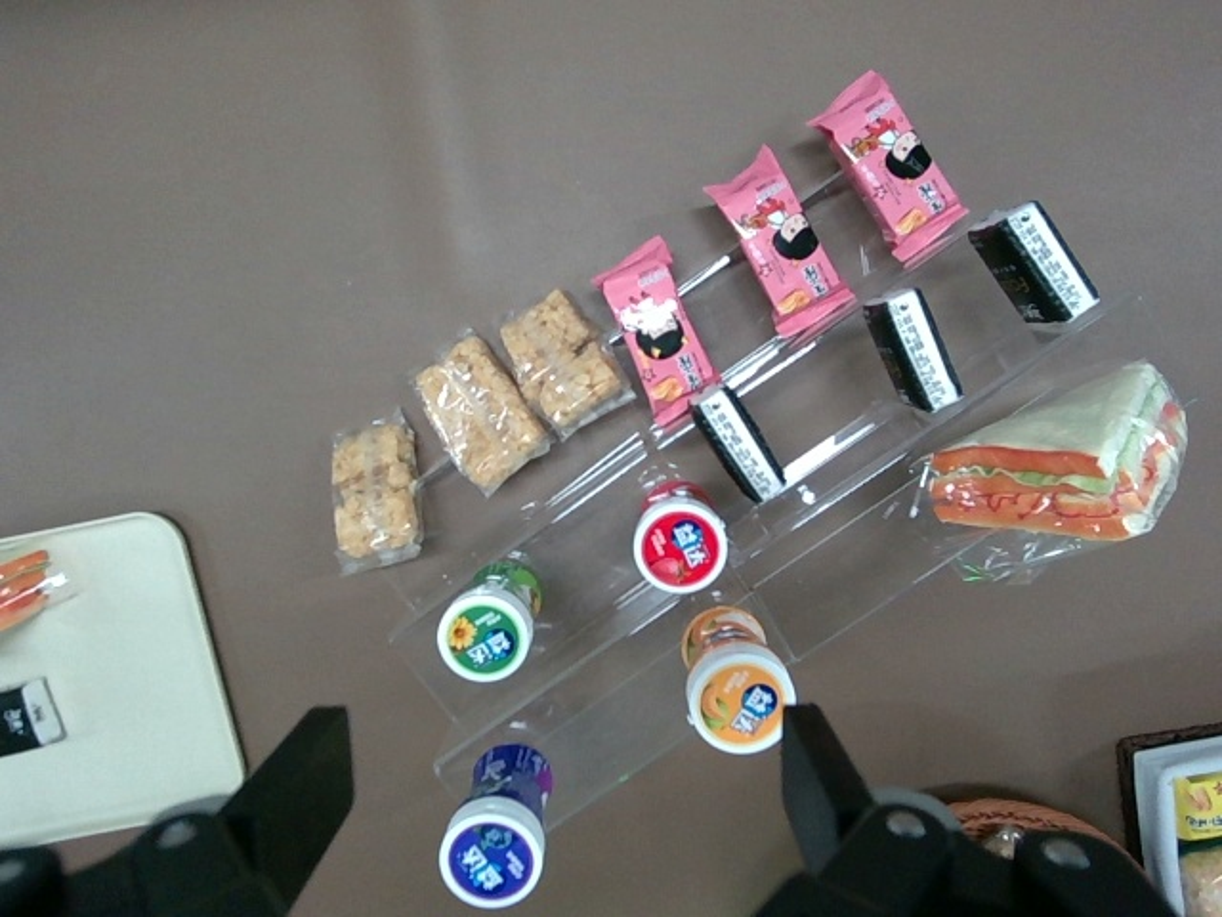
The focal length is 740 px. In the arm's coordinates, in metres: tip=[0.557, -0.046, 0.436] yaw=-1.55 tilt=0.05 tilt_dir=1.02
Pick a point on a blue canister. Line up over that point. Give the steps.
Blue canister: pixel (489, 860)
Where the gripper would land: (634, 470)
Error right in the picture: about -0.074 m
Error up in the picture: about -0.180 m
Picture right, in the arm's axes = (cos(yaw), sin(yaw)) = (cos(-1.55), sin(-1.55)) = (0.021, -1.000)
Picture up, in the arm's axes = (-sin(yaw), cos(yaw)) = (1.000, 0.021)
Move = error right * picture right + error up * picture up = -0.074 * (0.021, -1.000) + (-0.180) * (1.000, 0.021) = (-0.182, 0.070) m
New position = tip + move = (0.557, -0.046) + (-0.182, 0.070) = (0.375, 0.024) m
Distance to move = sqrt((-0.182)^2 + 0.070^2) = 0.195 m
Already lined up (within 0.02 m)? 0.195 >= 0.02, so no
